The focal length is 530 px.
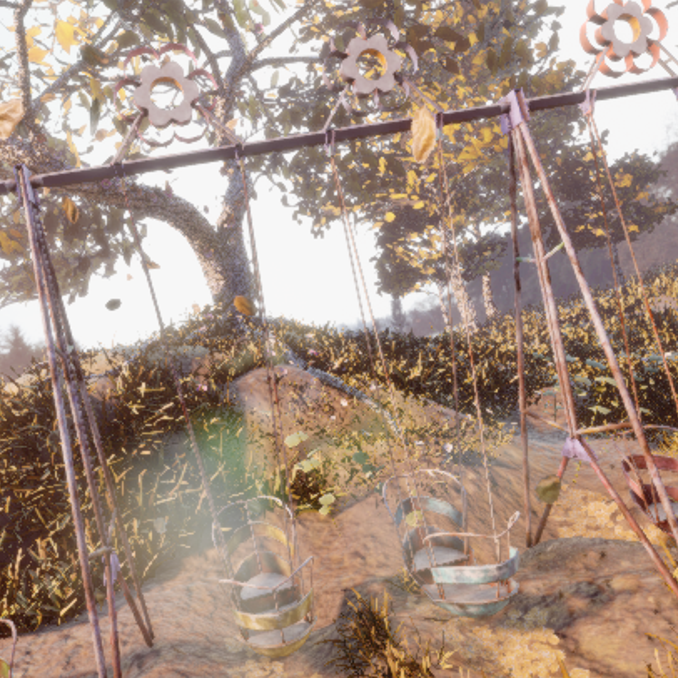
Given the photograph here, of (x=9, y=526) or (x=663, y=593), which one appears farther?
(x=9, y=526)

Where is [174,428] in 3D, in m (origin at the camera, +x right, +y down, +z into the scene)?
(-3.96, 2.15, 12.17)

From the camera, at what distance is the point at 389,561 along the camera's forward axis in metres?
9.39

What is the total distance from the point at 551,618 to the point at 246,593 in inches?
157

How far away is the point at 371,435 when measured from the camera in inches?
507

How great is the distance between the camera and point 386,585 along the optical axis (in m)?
8.54

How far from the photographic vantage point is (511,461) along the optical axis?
1242cm

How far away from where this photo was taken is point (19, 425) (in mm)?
11252

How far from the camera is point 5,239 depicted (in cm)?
2282

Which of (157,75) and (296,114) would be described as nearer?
(157,75)

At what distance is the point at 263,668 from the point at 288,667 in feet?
1.11

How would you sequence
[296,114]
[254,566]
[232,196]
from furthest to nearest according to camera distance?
[296,114], [232,196], [254,566]

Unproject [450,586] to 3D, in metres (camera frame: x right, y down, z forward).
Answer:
(1.48, 3.46, 7.43)

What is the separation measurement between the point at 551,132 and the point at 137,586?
1719 inches

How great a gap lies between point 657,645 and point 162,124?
7.78 metres

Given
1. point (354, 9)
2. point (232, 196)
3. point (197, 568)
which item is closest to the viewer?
point (197, 568)

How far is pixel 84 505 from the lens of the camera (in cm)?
998

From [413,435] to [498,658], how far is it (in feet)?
19.9

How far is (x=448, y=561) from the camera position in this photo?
7.73 m

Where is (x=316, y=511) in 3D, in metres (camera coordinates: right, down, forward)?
(-0.50, 3.45, 10.39)

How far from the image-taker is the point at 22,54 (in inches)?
556

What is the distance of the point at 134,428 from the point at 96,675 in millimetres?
5588
